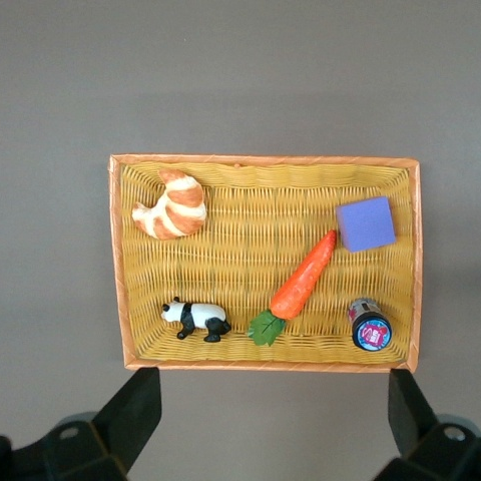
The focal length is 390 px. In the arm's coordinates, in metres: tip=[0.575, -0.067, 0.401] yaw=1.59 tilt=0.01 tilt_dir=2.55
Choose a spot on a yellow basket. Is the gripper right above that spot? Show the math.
Yellow basket: pixel (270, 204)
Where the gripper would land: (290, 266)
Offset right in the picture ≈ -0.027 m
Offset up in the picture ≈ 0.088 m
Picture right, in the arm's axes = (cos(yaw), sin(yaw)) = (cos(1.59), sin(1.59)) = (-0.019, 1.000)
Picture up, in the arm's axes = (-sin(yaw), cos(yaw)) = (-1.000, -0.019)
Move = offset right × picture right + offset up × picture up = -0.027 × (-0.019, 1.000) + 0.088 × (-1.000, -0.019) = (-0.087, -0.029) m
Goal = tip + move = (0.575, -0.067) + (-0.087, -0.029) = (0.488, -0.096) m
Length of the move = √((-0.087)² + (-0.029)²) = 0.092 m
Lined up (within 0.02 m)? 0.092 ≥ 0.02, so no
